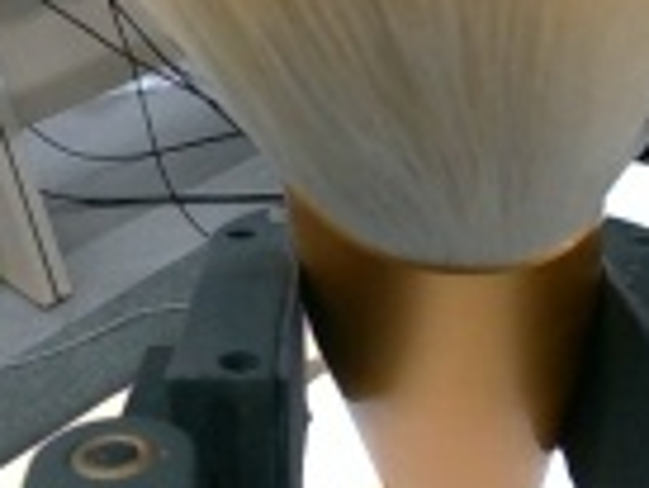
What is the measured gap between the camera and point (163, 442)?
0.241 feet

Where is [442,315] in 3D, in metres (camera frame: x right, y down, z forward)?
(0.010, 0.006, 0.087)

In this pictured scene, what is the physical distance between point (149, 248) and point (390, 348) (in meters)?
1.936

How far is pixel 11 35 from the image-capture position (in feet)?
5.345

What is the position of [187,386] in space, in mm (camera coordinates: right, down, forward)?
(-10, 11, 77)

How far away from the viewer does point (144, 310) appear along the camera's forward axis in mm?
1807

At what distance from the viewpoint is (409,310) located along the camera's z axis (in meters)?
0.087

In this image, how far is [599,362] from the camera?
0.304ft

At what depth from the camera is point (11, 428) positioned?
62.17 inches

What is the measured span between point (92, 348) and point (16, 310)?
0.706ft

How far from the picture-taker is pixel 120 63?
1.777 metres

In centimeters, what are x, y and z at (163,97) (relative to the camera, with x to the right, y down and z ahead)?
(-39.8, -36.6, 256.1)

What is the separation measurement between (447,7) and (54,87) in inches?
67.96

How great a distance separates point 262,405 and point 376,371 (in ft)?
0.062

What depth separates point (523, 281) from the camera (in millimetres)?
85

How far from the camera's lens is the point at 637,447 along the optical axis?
8.2 cm
